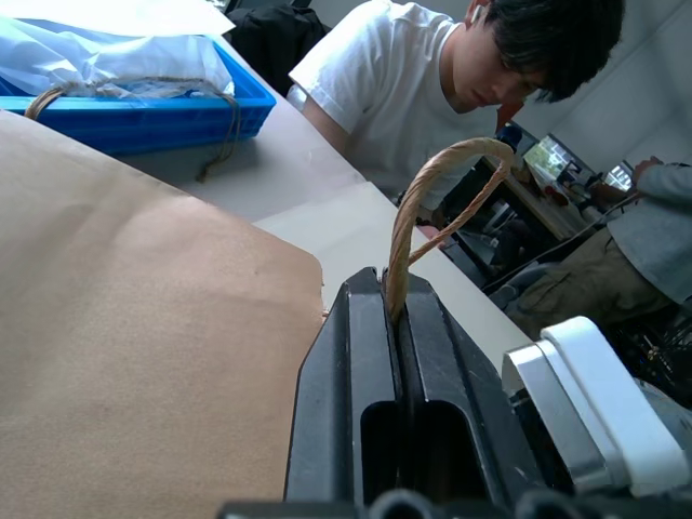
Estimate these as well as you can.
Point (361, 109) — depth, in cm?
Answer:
79.6 centimeters
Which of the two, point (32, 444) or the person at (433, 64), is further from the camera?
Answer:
the person at (433, 64)
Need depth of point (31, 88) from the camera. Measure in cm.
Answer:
28.1 centimeters
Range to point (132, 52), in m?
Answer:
0.342 meters
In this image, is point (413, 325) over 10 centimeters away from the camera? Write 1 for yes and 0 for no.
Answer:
0
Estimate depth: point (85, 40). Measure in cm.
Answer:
32.0 centimeters
